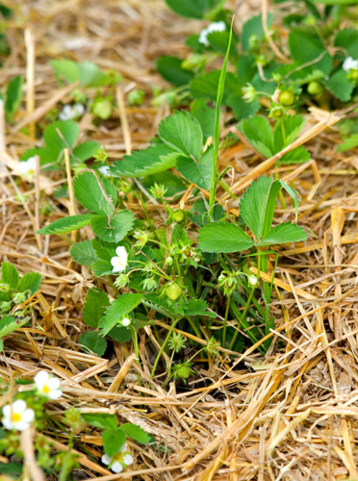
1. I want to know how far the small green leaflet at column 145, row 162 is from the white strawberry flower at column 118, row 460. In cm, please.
Close to 25.4 cm.
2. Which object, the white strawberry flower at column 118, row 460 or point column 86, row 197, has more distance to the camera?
Point column 86, row 197.
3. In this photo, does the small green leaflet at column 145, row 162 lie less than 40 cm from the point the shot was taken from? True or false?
False
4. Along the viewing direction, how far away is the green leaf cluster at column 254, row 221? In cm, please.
About 55.0 cm.
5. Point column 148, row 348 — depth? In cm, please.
The camera is 60.4 cm from point column 148, row 348.
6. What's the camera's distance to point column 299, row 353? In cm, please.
It's 55.9 cm away.
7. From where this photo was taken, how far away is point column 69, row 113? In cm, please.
It's 78.2 cm away.
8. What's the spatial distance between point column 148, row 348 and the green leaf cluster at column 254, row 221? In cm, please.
Looks like 15.2 cm.
